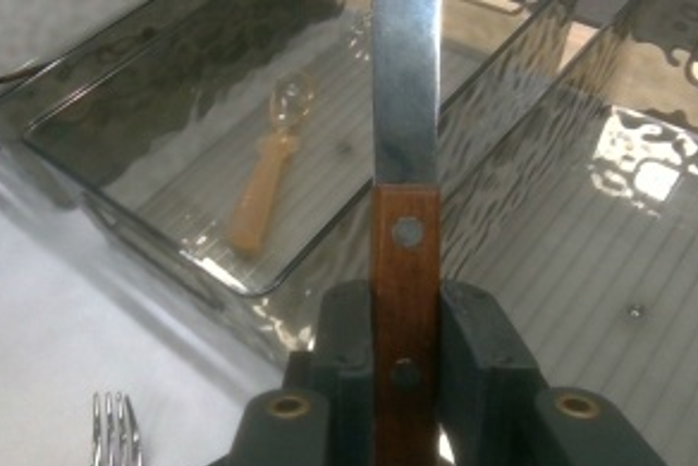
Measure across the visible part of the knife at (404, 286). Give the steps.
Real size ≈ 1.1 cm
Opposite edges: (371, 286), (438, 286)
Size in pixels = 438 − 371 = 67 px
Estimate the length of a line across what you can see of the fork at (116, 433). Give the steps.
Real size ≈ 2.0 cm
Opposite edges: (94, 433), (137, 433)
Size in pixels = 137 − 94 = 43 px
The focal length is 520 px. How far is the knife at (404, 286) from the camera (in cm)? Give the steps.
Depth = focal length × real size ÷ size in pixels = 520 × 1.1 ÷ 67 = 8.5 cm
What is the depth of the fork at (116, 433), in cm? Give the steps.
Depth = focal length × real size ÷ size in pixels = 520 × 2.0 ÷ 43 = 24.2 cm
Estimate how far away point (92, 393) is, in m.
0.244
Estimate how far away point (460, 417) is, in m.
0.077
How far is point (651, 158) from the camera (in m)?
0.290
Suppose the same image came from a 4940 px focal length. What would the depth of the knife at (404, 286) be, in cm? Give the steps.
Depth = focal length × real size ÷ size in pixels = 4940 × 1.1 ÷ 67 = 81.1 cm
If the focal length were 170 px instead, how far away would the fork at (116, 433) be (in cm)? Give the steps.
Depth = focal length × real size ÷ size in pixels = 170 × 2.0 ÷ 43 = 7.9 cm
